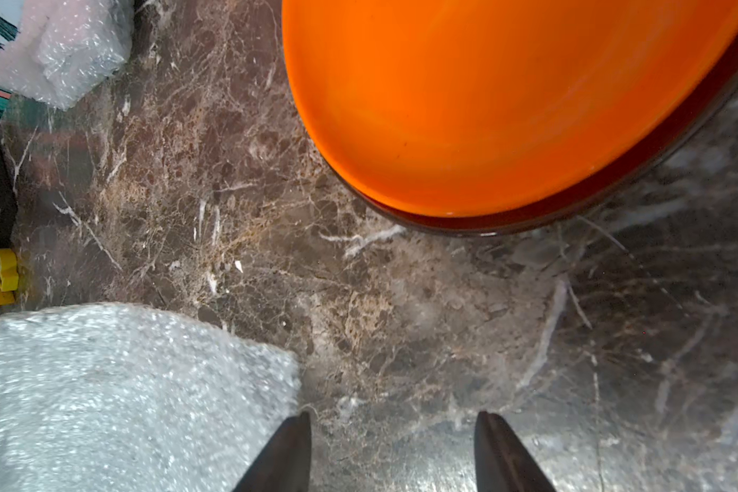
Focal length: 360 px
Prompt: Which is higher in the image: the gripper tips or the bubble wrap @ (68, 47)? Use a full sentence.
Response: In the image, the bubble wrap @ (68, 47) appears higher than the gripper tips.

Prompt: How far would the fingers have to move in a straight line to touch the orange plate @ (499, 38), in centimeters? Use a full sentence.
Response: Distance from the claw tips to the orange plate @ (499, 38) is estimated at 11.9 cm.

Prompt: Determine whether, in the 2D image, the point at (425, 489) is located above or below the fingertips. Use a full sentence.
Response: In the 2D image, the point at (425, 489) is below the fingertips.

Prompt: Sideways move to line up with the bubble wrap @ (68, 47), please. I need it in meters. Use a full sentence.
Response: I need to move sideways to line up with the bubble wrap @ (68, 47), and the move is 0.224 m left.

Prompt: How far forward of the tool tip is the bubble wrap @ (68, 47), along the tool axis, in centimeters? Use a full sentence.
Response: Looking down the gripper's axis, the fingertips are behind the bubble wrap @ (68, 47) by 21.2 cm.

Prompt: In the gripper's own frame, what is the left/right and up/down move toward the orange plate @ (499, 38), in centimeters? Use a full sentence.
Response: The sideways and vertical offset from the gripper's axis to the orange plate @ (499, 38) is 3.6 cm right and 8.8 cm up.

